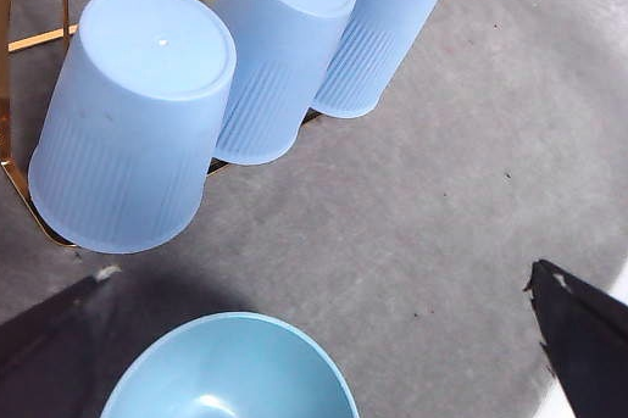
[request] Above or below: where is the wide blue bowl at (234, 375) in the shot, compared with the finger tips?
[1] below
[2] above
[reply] [1] below
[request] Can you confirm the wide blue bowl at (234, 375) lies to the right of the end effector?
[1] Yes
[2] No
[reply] [2] No
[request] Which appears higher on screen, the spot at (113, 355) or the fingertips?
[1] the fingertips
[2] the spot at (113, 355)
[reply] [1] the fingertips
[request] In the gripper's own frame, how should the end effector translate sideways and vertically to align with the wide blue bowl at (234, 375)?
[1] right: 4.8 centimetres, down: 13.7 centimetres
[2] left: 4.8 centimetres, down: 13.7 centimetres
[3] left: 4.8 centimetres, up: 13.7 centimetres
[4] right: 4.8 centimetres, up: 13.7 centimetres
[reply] [2] left: 4.8 centimetres, down: 13.7 centimetres
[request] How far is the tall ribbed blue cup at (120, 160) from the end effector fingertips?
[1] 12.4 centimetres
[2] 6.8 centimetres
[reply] [1] 12.4 centimetres
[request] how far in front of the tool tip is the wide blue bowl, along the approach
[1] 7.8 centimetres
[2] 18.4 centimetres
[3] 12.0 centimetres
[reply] [3] 12.0 centimetres
